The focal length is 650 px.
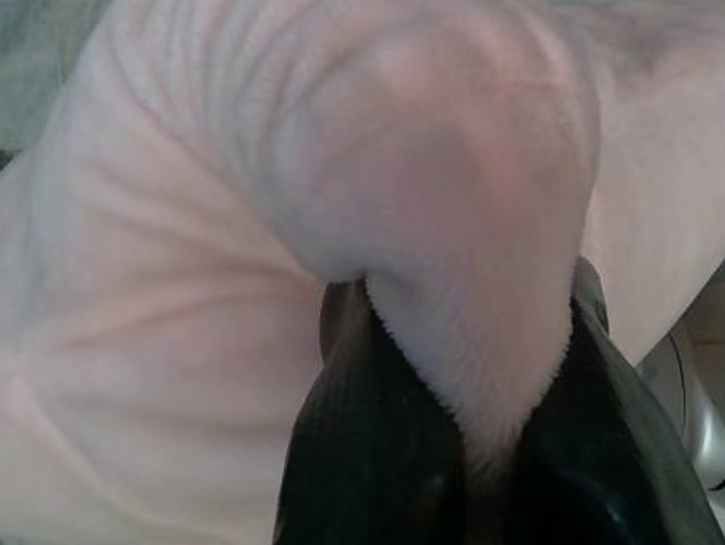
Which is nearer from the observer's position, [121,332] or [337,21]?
[337,21]

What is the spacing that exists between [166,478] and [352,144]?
89 millimetres

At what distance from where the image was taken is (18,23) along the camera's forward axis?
690 millimetres

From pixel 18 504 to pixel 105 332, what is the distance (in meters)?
0.054

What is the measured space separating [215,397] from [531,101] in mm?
86

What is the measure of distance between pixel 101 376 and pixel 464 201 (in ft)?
0.309

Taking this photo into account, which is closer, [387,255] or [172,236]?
[387,255]

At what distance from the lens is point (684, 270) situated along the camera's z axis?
13.9 centimetres

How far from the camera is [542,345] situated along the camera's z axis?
0.059 meters

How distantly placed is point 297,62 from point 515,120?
3.3cm

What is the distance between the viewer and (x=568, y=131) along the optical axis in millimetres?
61

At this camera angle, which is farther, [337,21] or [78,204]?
[78,204]

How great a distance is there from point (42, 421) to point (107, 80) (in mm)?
68

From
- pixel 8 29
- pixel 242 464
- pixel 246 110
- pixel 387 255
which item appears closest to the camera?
pixel 387 255

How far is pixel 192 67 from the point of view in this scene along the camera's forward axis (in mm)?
108

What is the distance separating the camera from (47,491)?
0.471 feet

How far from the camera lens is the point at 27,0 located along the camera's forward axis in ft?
2.244

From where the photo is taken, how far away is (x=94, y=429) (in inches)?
5.09

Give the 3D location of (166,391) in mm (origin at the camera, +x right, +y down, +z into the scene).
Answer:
(-36, 22, 125)

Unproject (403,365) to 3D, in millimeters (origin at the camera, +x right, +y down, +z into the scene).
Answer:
(4, 8, 58)

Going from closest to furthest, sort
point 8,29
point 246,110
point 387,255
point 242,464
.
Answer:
1. point 387,255
2. point 246,110
3. point 242,464
4. point 8,29

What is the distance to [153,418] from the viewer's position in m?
0.125

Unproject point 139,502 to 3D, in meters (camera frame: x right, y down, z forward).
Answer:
(-0.044, 0.046, 0.136)
